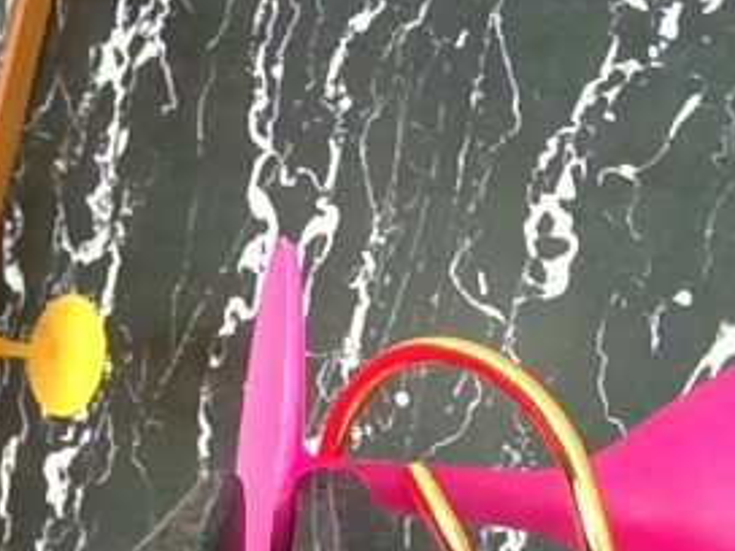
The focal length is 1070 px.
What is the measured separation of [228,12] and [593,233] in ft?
0.867

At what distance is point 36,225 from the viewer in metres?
0.679

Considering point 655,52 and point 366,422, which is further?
point 366,422

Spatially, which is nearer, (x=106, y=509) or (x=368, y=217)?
(x=368, y=217)

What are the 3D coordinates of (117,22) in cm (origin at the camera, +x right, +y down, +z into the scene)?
(-15.3, -15.3, 65.7)

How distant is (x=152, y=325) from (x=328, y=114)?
0.521 ft

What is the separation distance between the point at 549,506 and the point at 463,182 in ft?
1.059

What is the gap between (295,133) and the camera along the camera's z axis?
21.65 inches

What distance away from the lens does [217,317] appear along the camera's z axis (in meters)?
0.565

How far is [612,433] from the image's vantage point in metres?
0.418

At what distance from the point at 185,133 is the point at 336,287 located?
0.489 feet

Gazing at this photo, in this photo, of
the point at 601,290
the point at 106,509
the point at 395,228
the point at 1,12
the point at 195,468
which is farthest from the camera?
the point at 1,12

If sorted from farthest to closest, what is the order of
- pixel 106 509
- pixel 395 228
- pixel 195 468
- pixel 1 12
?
pixel 1 12 > pixel 106 509 > pixel 195 468 > pixel 395 228

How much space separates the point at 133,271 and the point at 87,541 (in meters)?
0.160

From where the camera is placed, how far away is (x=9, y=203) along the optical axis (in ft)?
2.305

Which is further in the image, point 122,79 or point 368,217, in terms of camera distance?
point 122,79

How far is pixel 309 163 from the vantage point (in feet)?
1.776

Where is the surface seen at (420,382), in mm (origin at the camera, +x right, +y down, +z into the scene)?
(23, 48, 477)

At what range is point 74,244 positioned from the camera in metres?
0.652

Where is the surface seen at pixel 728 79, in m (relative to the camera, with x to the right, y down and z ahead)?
(0.136, -0.073, 0.414)

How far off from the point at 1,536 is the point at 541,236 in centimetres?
40.9

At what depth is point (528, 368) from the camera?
17.54 inches

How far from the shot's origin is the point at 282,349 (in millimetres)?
158
